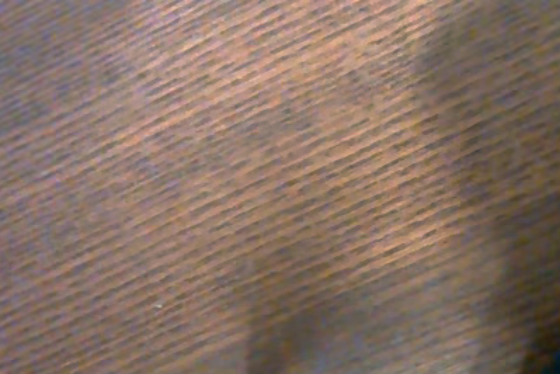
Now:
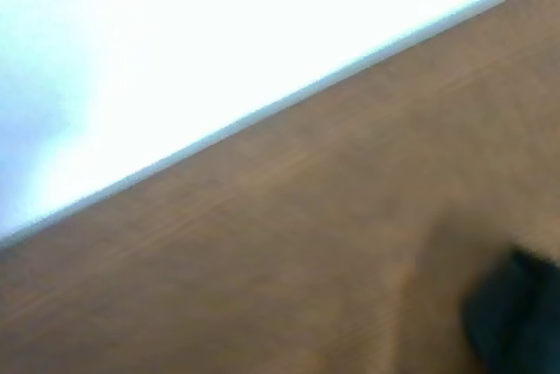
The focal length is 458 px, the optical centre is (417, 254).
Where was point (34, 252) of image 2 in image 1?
out of view
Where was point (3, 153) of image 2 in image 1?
out of view
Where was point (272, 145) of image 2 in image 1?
out of view
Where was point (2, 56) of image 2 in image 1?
out of view
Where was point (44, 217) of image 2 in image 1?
out of view
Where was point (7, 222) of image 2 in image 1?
out of view
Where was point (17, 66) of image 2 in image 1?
out of view
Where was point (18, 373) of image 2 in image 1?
out of view
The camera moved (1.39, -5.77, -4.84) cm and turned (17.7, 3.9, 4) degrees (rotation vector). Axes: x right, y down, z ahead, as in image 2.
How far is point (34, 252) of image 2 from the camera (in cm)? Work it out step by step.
In image 1: out of view, so can't triangulate
Depth ≈ 16.2 cm
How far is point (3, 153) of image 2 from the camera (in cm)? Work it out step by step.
In image 1: out of view, so can't triangulate
Depth ≈ 16.5 cm
